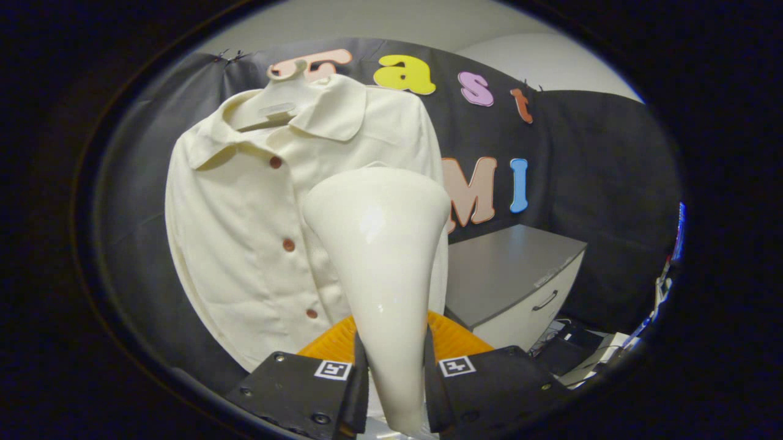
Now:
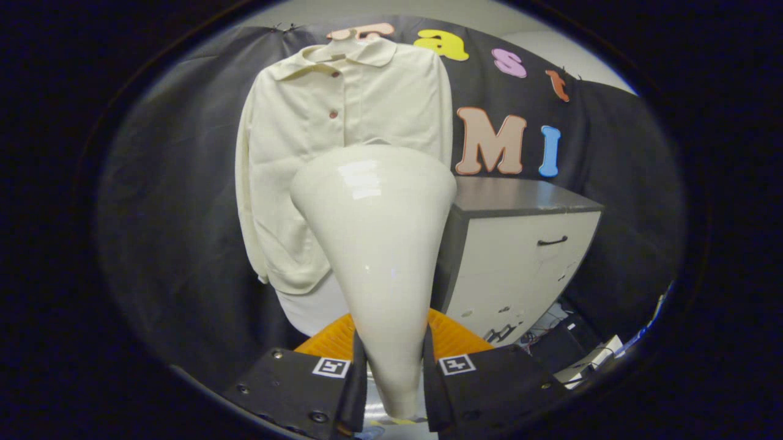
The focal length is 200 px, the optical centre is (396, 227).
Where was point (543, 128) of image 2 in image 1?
[512, 162]
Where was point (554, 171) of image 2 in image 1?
[524, 205]
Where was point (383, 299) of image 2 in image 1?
moved
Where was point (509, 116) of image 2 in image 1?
[480, 159]
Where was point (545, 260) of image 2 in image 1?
[539, 316]
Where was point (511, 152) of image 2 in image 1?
[483, 199]
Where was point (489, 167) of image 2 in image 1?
[463, 222]
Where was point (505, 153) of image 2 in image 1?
[478, 202]
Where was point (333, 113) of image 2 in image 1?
[287, 241]
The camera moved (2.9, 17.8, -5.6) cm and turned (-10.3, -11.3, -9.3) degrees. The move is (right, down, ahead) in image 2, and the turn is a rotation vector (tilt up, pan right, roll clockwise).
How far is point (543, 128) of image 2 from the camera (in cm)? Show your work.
Same point in image 1: (512, 162)
Lens distortion: too large to triangulate
Depth: about 62.5 cm
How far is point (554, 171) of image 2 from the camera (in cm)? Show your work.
Same point in image 1: (524, 205)
Lens distortion: too large to triangulate
Depth: about 73.8 cm
